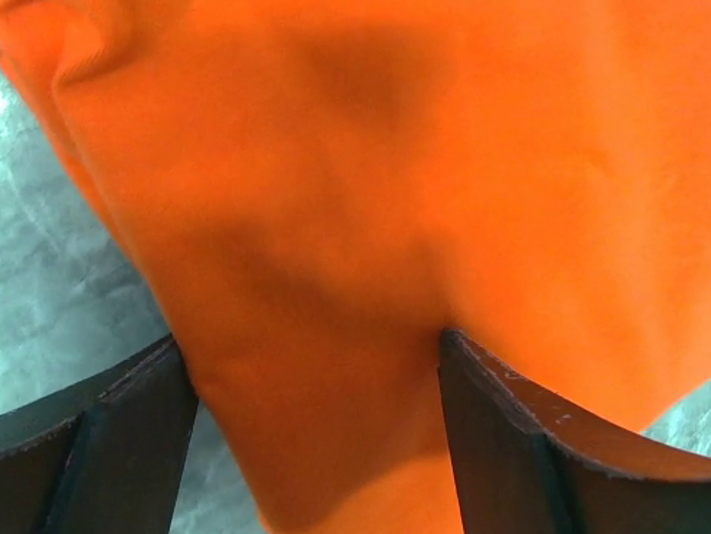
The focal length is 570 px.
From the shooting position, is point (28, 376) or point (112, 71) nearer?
point (112, 71)

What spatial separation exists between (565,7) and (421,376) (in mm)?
100

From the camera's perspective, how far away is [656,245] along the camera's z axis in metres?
0.167

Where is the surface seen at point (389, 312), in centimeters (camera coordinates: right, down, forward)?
(0.8, 1.1, 14.0)

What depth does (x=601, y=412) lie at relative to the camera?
0.171 m

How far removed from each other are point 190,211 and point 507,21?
8.8 cm

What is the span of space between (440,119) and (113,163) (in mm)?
74

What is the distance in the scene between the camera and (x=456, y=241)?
14.3 centimetres

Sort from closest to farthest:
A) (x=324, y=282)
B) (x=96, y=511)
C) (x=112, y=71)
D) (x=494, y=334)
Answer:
(x=96, y=511) → (x=112, y=71) → (x=324, y=282) → (x=494, y=334)

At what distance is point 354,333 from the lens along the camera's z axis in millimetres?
137

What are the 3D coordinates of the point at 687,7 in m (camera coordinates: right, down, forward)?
(0.092, -0.071, 0.158)

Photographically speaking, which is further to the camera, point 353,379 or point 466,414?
point 353,379

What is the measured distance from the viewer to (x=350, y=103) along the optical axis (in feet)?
0.420

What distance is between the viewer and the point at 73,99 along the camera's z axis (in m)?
0.107

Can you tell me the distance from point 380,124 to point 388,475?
89 mm

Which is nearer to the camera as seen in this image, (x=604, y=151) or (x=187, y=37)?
(x=187, y=37)

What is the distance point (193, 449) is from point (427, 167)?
0.329ft

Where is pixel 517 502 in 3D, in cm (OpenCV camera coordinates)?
(2.4, 3.5, 8.4)

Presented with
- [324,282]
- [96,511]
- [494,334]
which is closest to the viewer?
[96,511]

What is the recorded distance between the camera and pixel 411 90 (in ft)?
0.435

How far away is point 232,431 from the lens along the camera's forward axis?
0.133m

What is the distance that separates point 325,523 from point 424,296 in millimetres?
63

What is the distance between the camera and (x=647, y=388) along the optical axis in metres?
0.177
